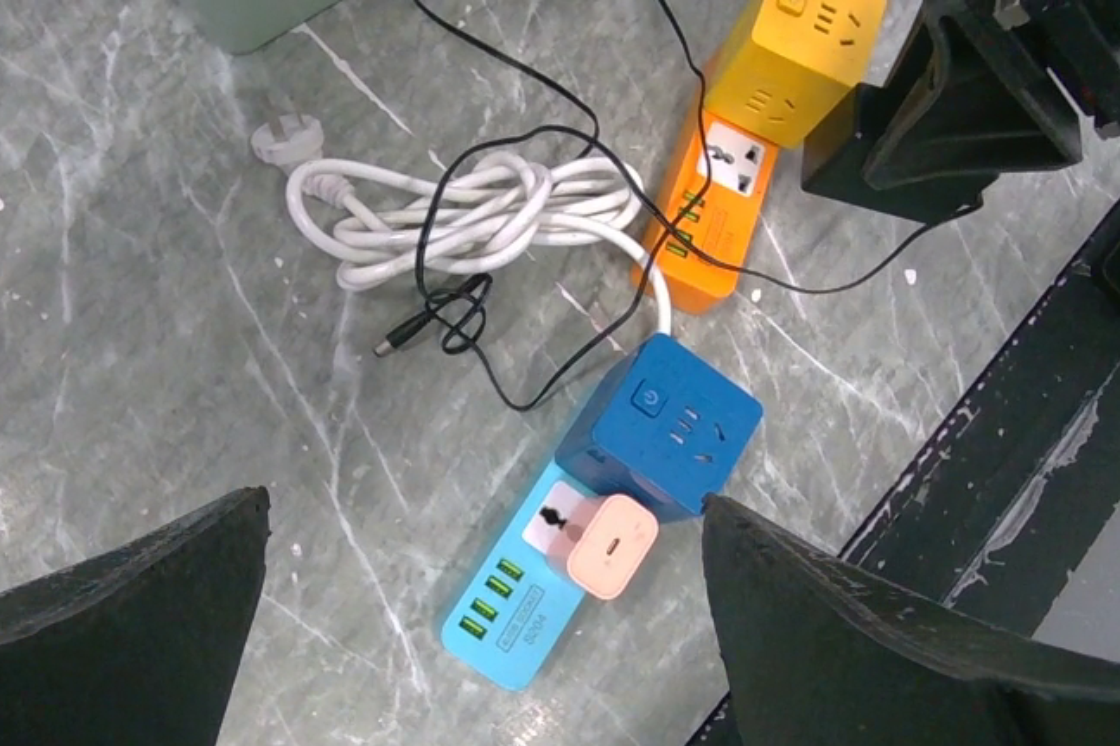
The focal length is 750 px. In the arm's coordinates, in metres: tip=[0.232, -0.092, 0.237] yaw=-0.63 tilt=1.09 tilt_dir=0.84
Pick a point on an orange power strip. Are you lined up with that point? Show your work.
Orange power strip: pixel (716, 225)
Where the gripper would land, going straight down: (415, 540)
Error right in the picture ≈ 0.151 m
Error up in the picture ≈ 0.166 m
Picture right, in the arm's axes = (cos(yaw), sin(yaw)) = (cos(-0.63), sin(-0.63)) = (0.808, -0.589)
Picture up, in the arm's axes = (-sin(yaw), cos(yaw)) = (0.589, 0.808)
Move = error right * picture right + error up * picture up = 0.151 * (0.808, -0.589) + 0.166 * (0.589, 0.808) = (0.220, 0.045) m
Target = tip + move = (0.232, -0.092) + (0.220, 0.045) = (0.452, -0.047) m
Length of the move = sqrt(0.220^2 + 0.045^2) = 0.225 m
Lined up (within 0.02 m)? 0.225 >= 0.02, so no
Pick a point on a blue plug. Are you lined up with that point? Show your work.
Blue plug: pixel (664, 423)
Where the gripper would land, going straight down: (415, 540)
Error right in the picture ≈ 0.095 m
Error up in the picture ≈ 0.046 m
Picture right, in the arm's axes = (cos(yaw), sin(yaw)) = (cos(-0.63), sin(-0.63)) = (0.808, -0.589)
Picture up, in the arm's axes = (-sin(yaw), cos(yaw)) = (0.589, 0.808)
Move = error right * picture right + error up * picture up = 0.095 * (0.808, -0.589) + 0.046 * (0.589, 0.808) = (0.104, -0.019) m
Target = tip + move = (0.232, -0.092) + (0.104, -0.019) = (0.336, -0.111) m
Length of the move = sqrt(0.104^2 + (-0.019)^2) = 0.106 m
Lined up (within 0.02 m)? 0.106 >= 0.02, so no
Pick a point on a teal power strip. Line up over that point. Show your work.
Teal power strip: pixel (517, 603)
Where the gripper would land, going straight down: (415, 540)
Error right in the picture ≈ 0.046 m
Error up in the picture ≈ -0.029 m
Picture right, in the arm's axes = (cos(yaw), sin(yaw)) = (cos(-0.63), sin(-0.63)) = (0.808, -0.589)
Picture up, in the arm's axes = (-sin(yaw), cos(yaw)) = (0.589, 0.808)
Move = error right * picture right + error up * picture up = 0.046 * (0.808, -0.589) + (-0.029) * (0.589, 0.808) = (0.020, -0.051) m
Target = tip + move = (0.232, -0.092) + (0.020, -0.051) = (0.252, -0.143) m
Length of the move = sqrt(0.020^2 + (-0.051)^2) = 0.055 m
Already lined up (within 0.02 m)? 0.055 >= 0.02, so no
